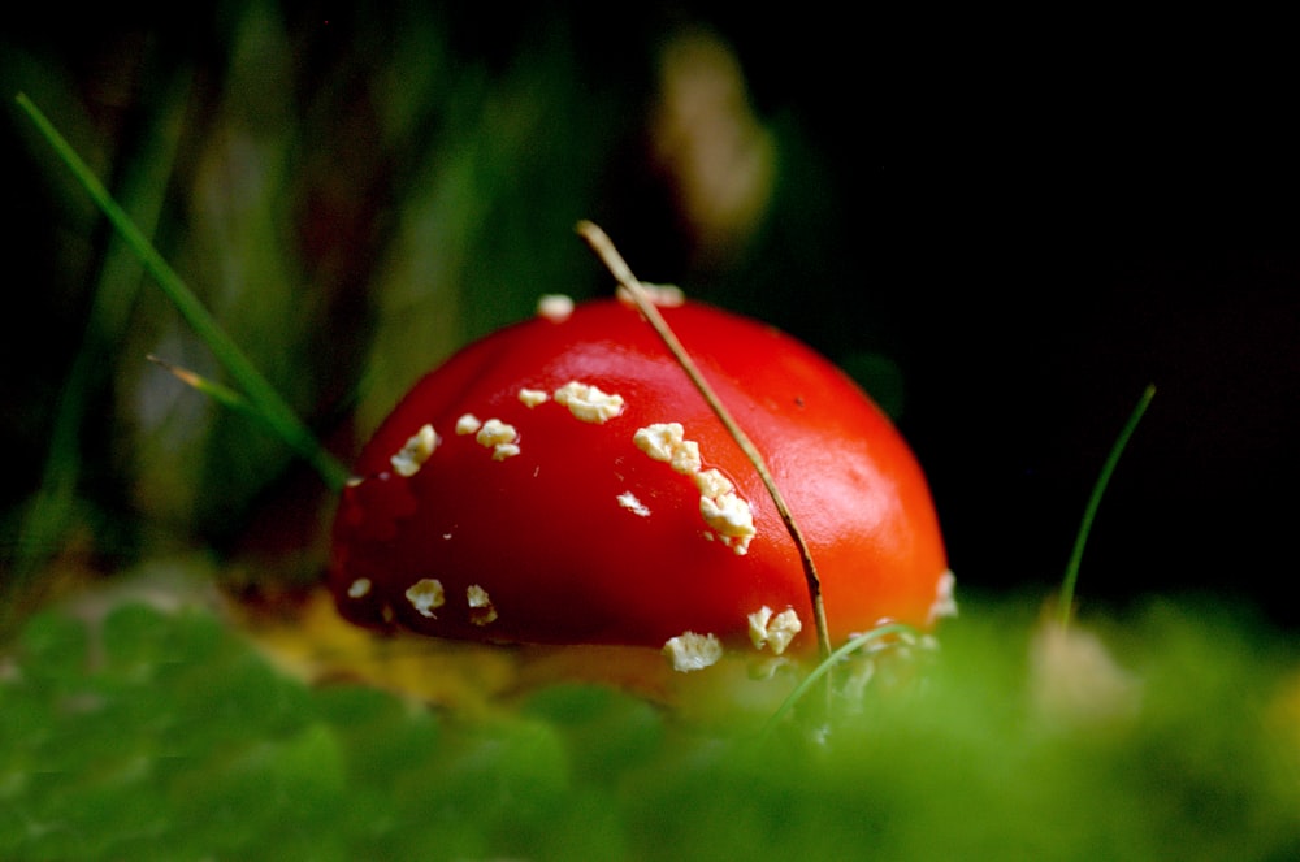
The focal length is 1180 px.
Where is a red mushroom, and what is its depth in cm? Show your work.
Pixel: (637, 497)
Endpoints: (346, 492), (928, 497)
Size in pixels = sqrt((928 - 346)**2 + (497 - 492)**2) = 582 px
True size ~ 6.5 cm
Distance from the camera = focal length * true size / size in pixels = 1180 * 6.5 / 582 = 13.2 cm
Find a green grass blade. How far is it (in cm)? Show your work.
Pixel: (193, 311)
Endpoints: (17, 96), (341, 486)
Size in pixels = sqrt((341 - 17)**2 + (486 - 96)**2) = 507 px
True size ~ 6.7 cm
Distance from the camera = focal length * true size / size in pixels = 1180 * 6.7 / 507 = 15.6 cm
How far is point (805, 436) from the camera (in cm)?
13.5
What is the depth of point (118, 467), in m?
0.209
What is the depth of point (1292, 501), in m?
0.201
